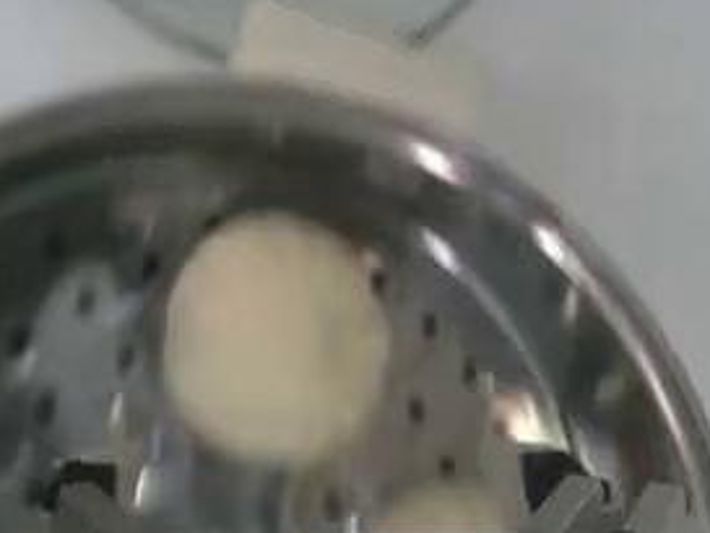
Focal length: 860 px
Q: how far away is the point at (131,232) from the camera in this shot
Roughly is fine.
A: ~11in
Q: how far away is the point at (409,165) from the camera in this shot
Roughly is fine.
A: ~10in
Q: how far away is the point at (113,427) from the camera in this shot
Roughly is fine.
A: ~11in
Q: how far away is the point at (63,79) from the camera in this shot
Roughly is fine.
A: ~17in
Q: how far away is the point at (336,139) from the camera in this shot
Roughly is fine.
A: ~10in
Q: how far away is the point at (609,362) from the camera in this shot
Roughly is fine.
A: ~10in
